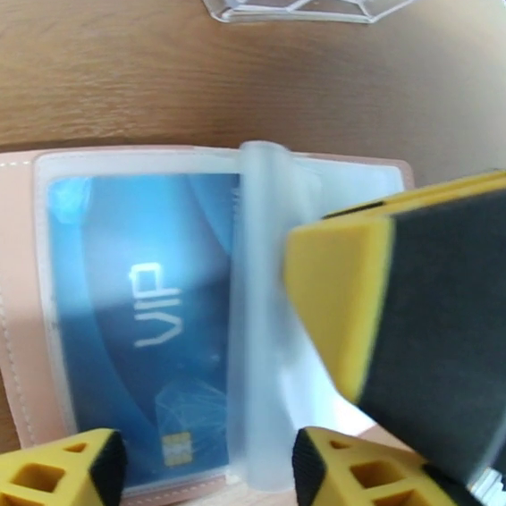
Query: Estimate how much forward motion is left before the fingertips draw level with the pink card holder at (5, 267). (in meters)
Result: approx. 0.013 m
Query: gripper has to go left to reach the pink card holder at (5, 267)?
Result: yes
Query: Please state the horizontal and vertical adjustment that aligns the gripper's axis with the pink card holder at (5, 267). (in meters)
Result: 0.053 m to the left; 0.044 m up
